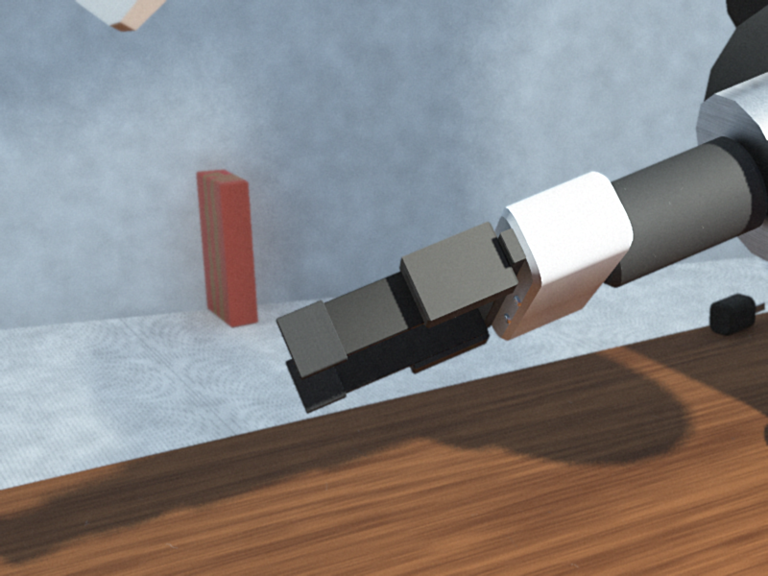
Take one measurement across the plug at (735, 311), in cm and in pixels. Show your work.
True size: about 2.9 cm
Edge pixels: (729, 296), (743, 329)
Size in the image = sqrt((743 - 729)^2 + (329 - 296)^2) = 36 px
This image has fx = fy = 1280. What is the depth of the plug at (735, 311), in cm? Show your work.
Depth = focal length * true size / size in the image = 1280 * 2.9 / 36 = 103.1 cm
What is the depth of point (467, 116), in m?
3.067
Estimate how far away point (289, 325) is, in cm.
51.8
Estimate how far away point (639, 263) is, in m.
0.565
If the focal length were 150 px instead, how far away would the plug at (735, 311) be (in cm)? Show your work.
Depth = focal length * true size / size in the image = 150 * 2.9 / 36 = 12.1 cm
